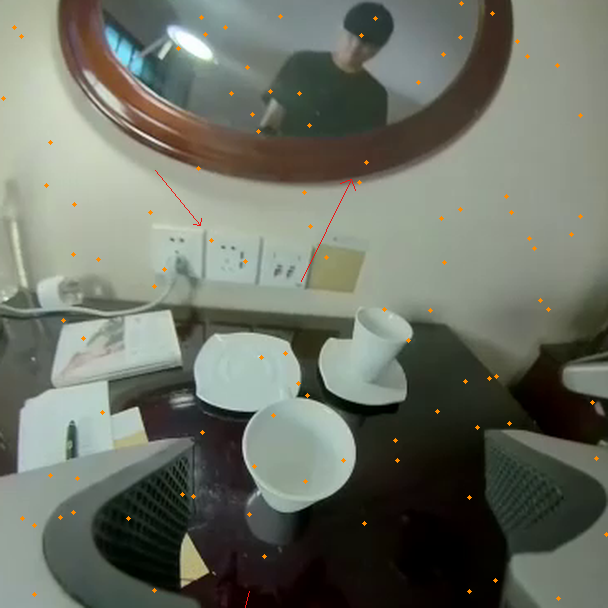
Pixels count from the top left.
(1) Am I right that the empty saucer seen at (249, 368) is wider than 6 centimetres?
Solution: yep
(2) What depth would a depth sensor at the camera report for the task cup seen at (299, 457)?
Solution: 20.5 centimetres
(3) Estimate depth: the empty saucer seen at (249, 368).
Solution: 33.0 centimetres
